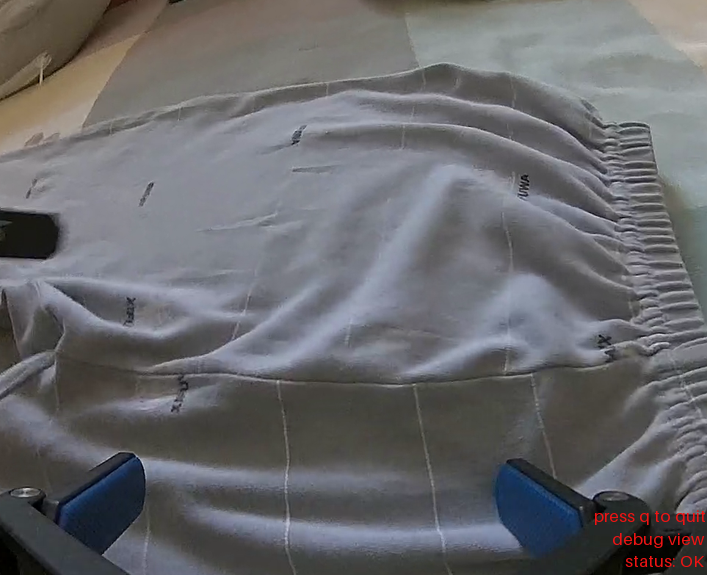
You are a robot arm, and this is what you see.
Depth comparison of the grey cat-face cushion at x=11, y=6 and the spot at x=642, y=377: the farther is the grey cat-face cushion at x=11, y=6.
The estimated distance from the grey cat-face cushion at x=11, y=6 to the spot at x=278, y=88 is 40 cm.
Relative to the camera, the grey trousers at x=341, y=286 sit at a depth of 20 cm.
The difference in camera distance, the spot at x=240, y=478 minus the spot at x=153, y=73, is -23 cm.
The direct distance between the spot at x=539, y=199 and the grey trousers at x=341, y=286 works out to 8 cm.
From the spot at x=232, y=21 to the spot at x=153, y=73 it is 9 cm.
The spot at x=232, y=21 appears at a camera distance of 42 cm.
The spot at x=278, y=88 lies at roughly 31 cm from the camera.
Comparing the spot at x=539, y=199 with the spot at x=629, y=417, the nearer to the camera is the spot at x=629, y=417.
